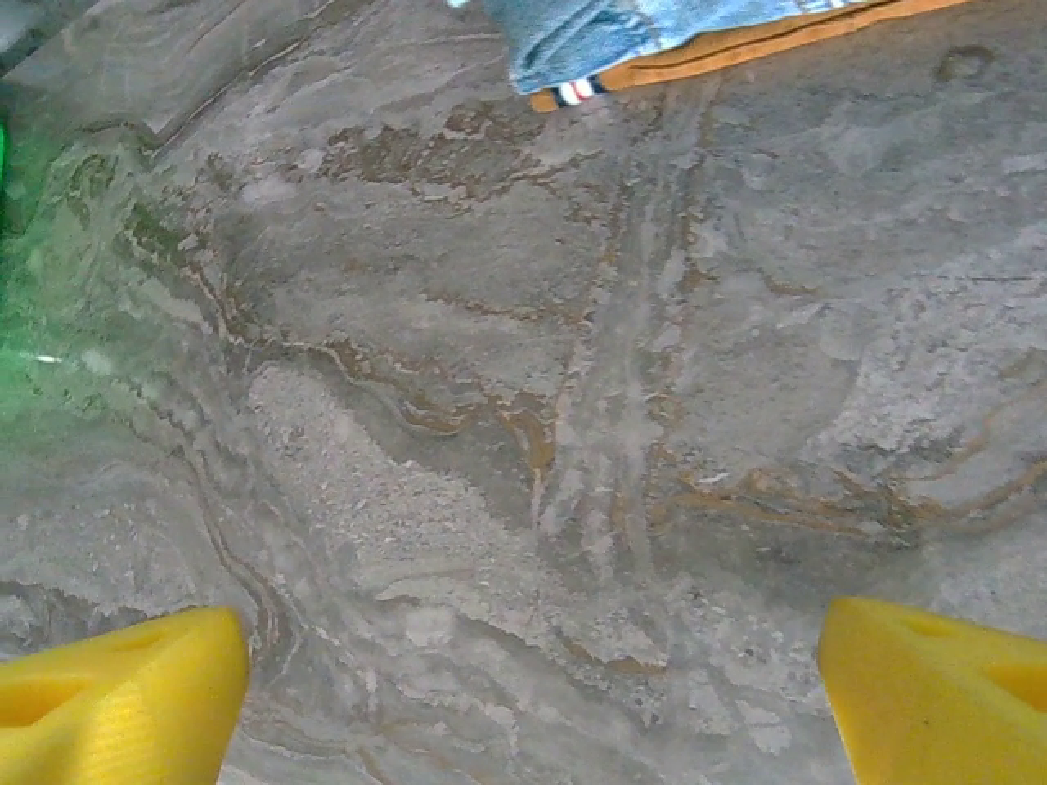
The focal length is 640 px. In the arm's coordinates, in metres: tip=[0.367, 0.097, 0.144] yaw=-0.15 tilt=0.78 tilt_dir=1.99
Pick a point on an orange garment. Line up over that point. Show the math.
Orange garment: at (771, 41)
Going straight down, the gripper lands at: (718, 569)
Offset right in the picture: about 0.033 m
Offset up in the picture: about 0.168 m
Picture right, in the arm's axes = (cos(yaw), sin(yaw)) = (cos(-0.15), sin(-0.15)) = (0.989, -0.149)
Picture up, in the arm's axes = (-sin(yaw), cos(yaw)) = (0.149, 0.989)
Move = offset right * picture right + offset up * picture up = 0.033 * (0.989, -0.149) + 0.168 * (0.149, 0.989) = (0.058, 0.161) m
Target = tip + move = (0.367, 0.097) + (0.058, 0.161) = (0.425, 0.258) m
Distance to move = sqrt(0.058^2 + 0.161^2) = 0.171 m
Lined up before the move (within 0.02 m)? 0.171 >= 0.02, so no
